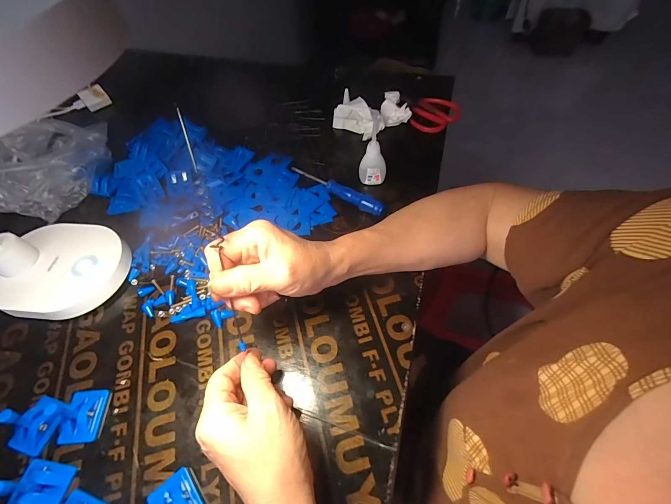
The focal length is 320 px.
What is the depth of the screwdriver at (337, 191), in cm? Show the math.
Edge pixels: (292, 170), (384, 207)
True size across the view ≈ 13.5 cm
Size in pixels = √((384 − 292)² + (207 − 170)²) = 99 px
Distance = focal length × true size ÷ size in pixels = 320 × 13.5 ÷ 99 = 43.6 cm
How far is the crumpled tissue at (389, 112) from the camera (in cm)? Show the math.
Edge pixels: (333, 111), (411, 116)
True size across the view ≈ 11.8 cm
Size in pixels = √((411 − 333)² + (116 − 111)²) = 78 px
Distance = focal length × true size ÷ size in pixels = 320 × 11.8 ÷ 78 = 48.4 cm
